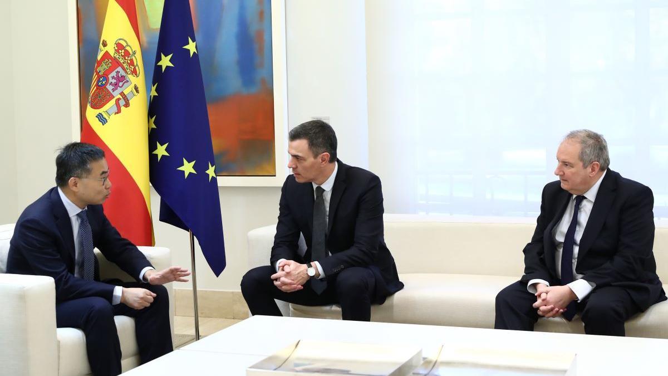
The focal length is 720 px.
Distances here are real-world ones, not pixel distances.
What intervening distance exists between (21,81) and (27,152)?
1.69ft

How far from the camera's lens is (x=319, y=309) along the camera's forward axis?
341cm

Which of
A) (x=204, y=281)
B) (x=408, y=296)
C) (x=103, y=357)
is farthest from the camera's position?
(x=204, y=281)

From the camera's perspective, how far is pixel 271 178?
4645 mm

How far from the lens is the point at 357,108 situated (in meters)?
4.52

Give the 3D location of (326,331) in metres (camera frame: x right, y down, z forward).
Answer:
(-0.02, 0.47, 2.39)

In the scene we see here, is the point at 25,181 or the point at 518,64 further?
the point at 25,181

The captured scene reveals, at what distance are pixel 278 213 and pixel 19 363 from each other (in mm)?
2309

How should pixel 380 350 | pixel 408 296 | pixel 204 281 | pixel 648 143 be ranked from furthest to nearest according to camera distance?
pixel 204 281
pixel 648 143
pixel 408 296
pixel 380 350

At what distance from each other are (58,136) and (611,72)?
3.70m

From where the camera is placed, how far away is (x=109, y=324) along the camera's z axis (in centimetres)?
286

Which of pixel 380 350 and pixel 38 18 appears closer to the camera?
pixel 380 350

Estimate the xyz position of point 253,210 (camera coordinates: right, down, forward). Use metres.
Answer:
(-0.53, 0.15, 4.76)

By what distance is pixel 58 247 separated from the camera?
9.95 feet

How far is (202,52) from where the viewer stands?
4730 millimetres

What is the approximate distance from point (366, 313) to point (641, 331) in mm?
1142

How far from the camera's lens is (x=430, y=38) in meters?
4.35

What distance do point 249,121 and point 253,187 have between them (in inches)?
17.1

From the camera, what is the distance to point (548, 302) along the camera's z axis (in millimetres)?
2920

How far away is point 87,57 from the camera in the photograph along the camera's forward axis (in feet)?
16.3

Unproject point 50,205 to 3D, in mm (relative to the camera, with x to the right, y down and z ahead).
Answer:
(-1192, 75, 3045)

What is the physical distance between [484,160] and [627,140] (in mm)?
794

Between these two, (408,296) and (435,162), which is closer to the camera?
(408,296)
